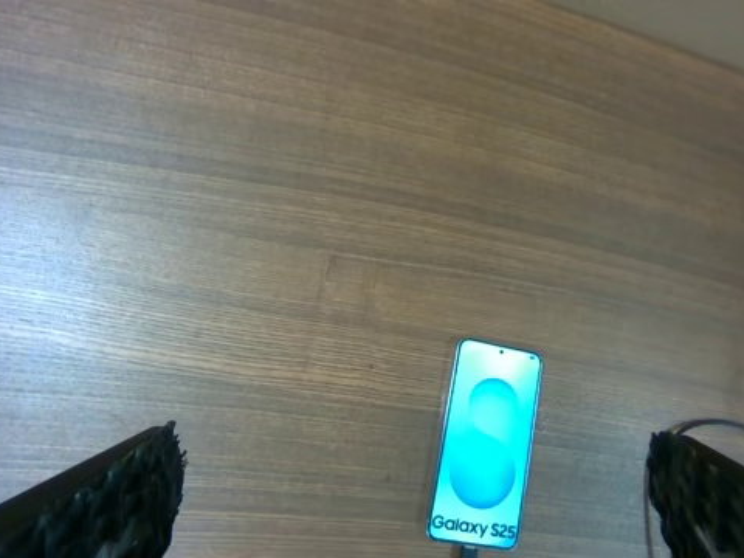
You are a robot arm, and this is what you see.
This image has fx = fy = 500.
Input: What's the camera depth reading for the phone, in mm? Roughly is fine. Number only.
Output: 376
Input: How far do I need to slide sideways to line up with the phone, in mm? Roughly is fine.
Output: right: 47
